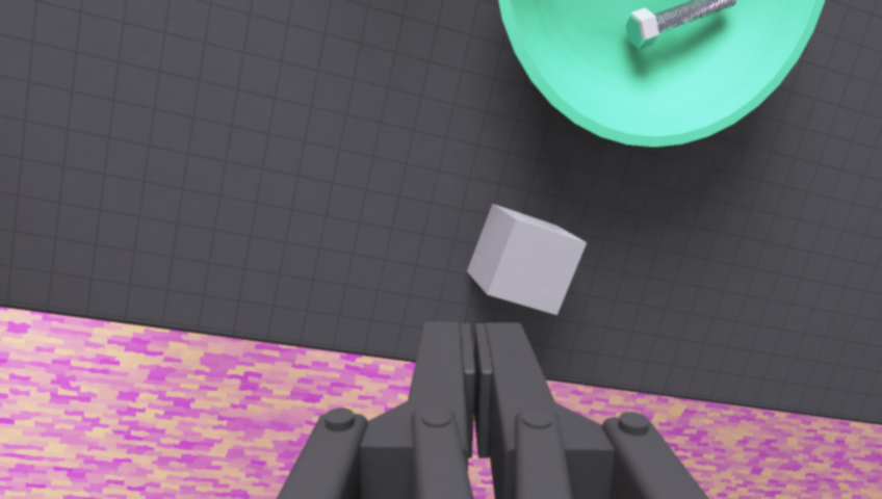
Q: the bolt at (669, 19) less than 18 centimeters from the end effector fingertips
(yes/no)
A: yes
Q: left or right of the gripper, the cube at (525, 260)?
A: right
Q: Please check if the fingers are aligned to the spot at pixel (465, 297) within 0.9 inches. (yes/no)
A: yes
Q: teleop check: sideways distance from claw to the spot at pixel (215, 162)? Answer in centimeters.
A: left 7.2 centimeters
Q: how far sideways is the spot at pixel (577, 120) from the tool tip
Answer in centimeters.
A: right 3.1 centimeters
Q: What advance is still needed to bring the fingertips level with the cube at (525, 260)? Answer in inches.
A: 1.8 inches
